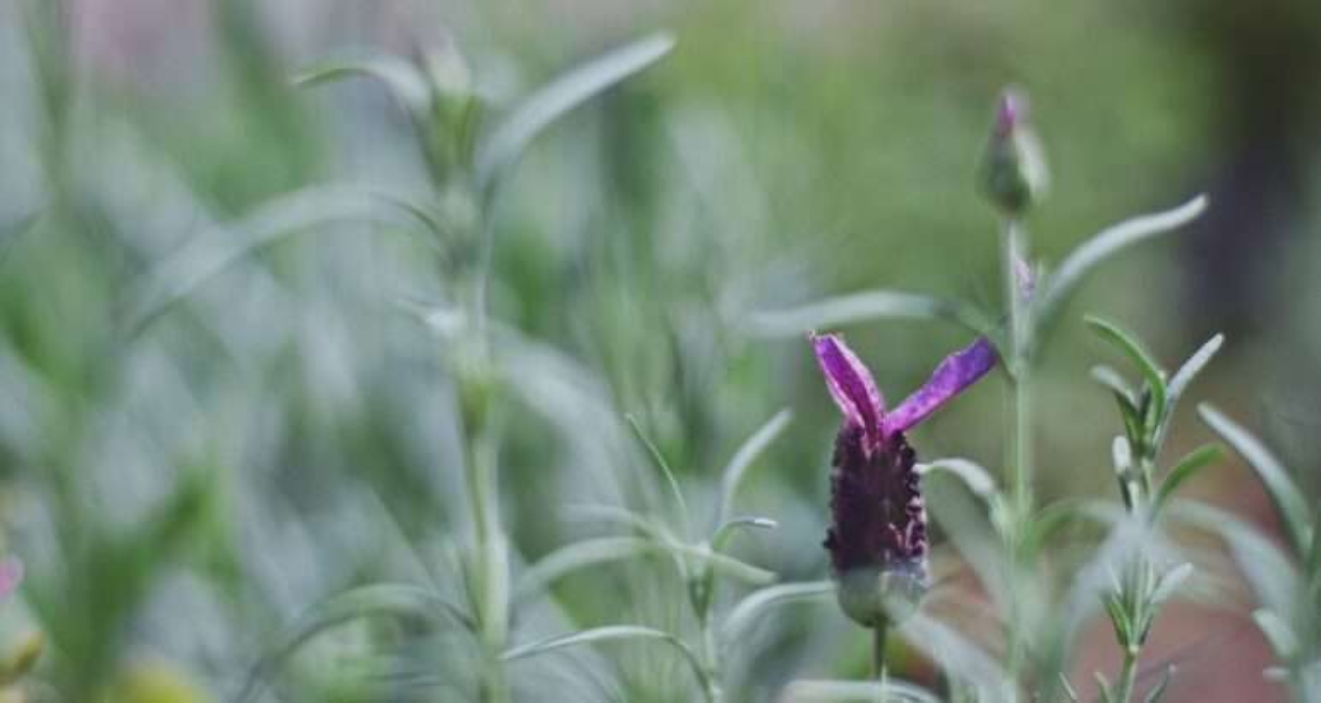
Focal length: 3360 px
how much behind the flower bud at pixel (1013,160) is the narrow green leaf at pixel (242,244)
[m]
0.095
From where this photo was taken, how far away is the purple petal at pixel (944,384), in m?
0.354
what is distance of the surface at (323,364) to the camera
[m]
0.663
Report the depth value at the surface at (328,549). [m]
0.624
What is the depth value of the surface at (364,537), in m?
0.615
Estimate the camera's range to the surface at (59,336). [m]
0.646
